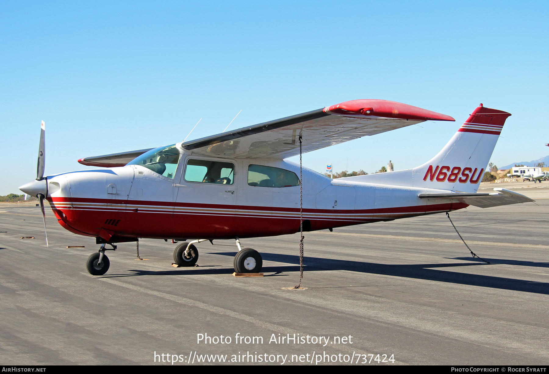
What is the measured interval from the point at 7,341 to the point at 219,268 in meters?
5.83

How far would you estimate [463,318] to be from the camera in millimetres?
5652

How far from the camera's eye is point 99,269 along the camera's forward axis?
888 centimetres

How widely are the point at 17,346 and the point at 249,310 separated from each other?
274 cm

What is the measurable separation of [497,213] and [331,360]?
30.4 meters

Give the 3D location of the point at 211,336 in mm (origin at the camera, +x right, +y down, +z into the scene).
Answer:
(-693, 1638, 4797)

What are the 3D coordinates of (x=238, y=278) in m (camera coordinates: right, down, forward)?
(-0.71, 1.82, 8.69)

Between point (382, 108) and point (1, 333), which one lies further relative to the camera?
point (382, 108)

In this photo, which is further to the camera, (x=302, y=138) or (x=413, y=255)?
(x=413, y=255)

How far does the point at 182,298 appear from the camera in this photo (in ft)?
22.2

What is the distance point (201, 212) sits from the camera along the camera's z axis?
9164 millimetres

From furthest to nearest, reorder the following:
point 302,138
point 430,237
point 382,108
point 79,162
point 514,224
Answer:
1. point 514,224
2. point 430,237
3. point 79,162
4. point 302,138
5. point 382,108

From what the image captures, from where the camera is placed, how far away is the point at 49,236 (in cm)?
2005

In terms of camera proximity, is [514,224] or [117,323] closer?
[117,323]

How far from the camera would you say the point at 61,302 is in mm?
6430

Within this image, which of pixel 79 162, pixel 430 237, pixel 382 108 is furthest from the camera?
pixel 430 237

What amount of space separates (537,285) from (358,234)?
11.8 meters

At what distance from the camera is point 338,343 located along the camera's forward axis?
4.57 m

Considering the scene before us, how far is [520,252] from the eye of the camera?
12.8 m

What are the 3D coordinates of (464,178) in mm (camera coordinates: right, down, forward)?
(5043, -215, 11641)

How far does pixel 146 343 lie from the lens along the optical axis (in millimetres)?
4531

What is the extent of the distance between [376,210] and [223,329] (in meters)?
6.74

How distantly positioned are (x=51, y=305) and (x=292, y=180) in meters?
5.61
